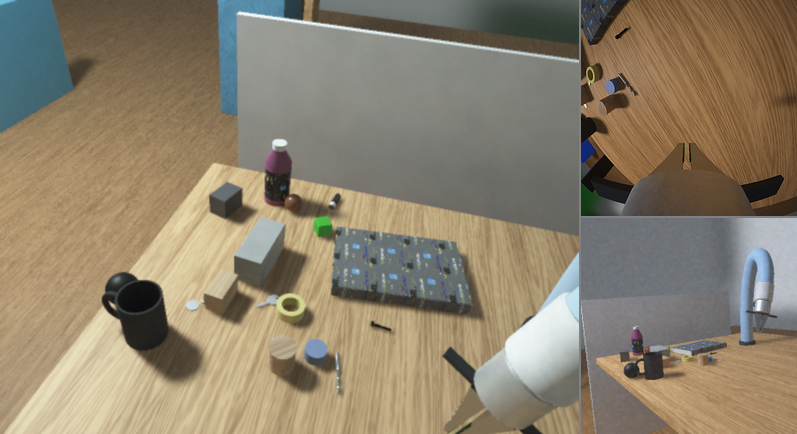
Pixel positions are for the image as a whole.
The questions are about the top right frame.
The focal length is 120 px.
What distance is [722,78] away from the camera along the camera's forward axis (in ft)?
0.669

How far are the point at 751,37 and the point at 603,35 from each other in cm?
32.9

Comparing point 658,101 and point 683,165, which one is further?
point 683,165

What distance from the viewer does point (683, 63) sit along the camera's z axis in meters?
0.209

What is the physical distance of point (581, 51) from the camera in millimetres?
252

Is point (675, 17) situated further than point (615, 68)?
No

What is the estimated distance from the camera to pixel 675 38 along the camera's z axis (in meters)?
0.192

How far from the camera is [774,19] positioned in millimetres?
133

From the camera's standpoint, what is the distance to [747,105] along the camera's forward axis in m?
0.212

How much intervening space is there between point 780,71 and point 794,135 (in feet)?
0.527

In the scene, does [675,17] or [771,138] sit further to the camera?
[771,138]

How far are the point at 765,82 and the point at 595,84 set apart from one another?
427 mm

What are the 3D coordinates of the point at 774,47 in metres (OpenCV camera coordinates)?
(0.145, -0.103, 0.155)

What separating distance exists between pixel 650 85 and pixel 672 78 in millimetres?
53

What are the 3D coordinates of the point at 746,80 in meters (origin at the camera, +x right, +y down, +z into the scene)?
(0.101, -0.049, 0.194)

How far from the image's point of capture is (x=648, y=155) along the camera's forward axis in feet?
1.160

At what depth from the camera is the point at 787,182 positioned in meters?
0.277
